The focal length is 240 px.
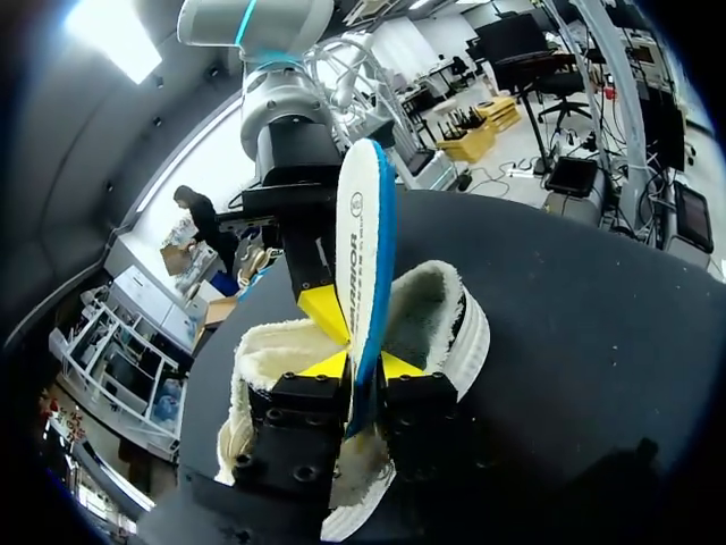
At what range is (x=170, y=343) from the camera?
260.4cm

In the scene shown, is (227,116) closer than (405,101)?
No

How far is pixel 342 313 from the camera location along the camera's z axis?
0.134 meters

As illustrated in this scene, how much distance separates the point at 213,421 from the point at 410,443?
0.386m

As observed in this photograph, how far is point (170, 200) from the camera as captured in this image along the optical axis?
3304mm

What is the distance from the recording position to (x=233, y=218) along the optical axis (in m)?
0.143

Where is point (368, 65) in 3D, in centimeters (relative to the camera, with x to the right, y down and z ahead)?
(1.7, -122.8, 108.7)

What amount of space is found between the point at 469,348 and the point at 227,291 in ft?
13.926

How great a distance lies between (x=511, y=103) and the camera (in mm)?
1787

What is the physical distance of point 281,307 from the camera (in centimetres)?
36.7

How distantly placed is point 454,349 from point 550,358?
0.071 m

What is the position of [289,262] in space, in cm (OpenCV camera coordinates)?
(-4.7, -0.2, 14.5)

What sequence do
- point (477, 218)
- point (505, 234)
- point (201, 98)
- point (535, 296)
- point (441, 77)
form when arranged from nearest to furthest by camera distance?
point (535, 296) < point (505, 234) < point (477, 218) < point (201, 98) < point (441, 77)

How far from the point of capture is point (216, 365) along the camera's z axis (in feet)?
1.311

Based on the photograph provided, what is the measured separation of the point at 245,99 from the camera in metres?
0.188

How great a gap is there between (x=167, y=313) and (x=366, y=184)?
4411 millimetres

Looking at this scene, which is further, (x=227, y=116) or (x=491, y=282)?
(x=227, y=116)

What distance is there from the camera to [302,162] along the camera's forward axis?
0.502 feet

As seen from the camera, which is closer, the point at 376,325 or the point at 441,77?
the point at 376,325

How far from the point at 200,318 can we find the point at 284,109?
367.0 centimetres

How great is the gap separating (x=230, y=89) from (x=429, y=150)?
12.658 feet

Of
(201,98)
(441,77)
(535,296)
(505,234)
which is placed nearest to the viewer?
(535,296)

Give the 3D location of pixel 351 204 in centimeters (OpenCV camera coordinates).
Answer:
(-0.6, -2.7, 10.3)
